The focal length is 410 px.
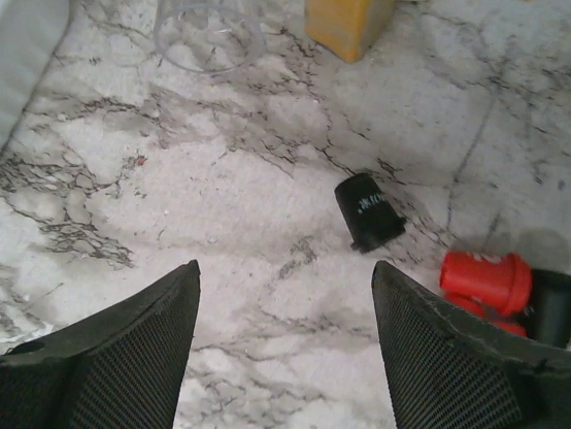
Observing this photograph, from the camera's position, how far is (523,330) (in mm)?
230

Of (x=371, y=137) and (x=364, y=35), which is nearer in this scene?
(x=364, y=35)

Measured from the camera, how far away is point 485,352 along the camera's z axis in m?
0.07

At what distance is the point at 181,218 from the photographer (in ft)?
0.88

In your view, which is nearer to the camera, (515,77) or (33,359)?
(33,359)

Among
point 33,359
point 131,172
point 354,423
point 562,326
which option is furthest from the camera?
point 131,172

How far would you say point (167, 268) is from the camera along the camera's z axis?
266mm

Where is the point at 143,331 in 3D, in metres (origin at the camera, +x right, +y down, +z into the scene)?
(-0.032, 0.027, 0.091)

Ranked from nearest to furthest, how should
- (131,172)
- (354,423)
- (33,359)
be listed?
(33,359)
(354,423)
(131,172)

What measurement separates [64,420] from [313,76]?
0.25m

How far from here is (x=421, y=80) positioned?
0.876ft

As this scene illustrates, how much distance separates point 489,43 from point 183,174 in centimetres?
22.0

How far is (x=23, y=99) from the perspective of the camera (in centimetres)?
27.2

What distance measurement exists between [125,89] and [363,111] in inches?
6.38

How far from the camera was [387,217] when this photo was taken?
9.11 inches

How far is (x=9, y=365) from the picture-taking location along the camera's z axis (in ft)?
0.17

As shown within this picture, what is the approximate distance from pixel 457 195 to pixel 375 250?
6.3 centimetres

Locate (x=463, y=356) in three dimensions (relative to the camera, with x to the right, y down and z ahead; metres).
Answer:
(0.032, 0.026, 0.071)

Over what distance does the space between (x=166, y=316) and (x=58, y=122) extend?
231mm

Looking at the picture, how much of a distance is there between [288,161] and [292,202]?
27 millimetres

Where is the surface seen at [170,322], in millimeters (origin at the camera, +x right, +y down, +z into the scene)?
(-32, 30, 111)

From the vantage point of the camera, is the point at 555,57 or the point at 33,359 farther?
the point at 555,57

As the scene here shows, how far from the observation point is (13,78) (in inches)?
10.03
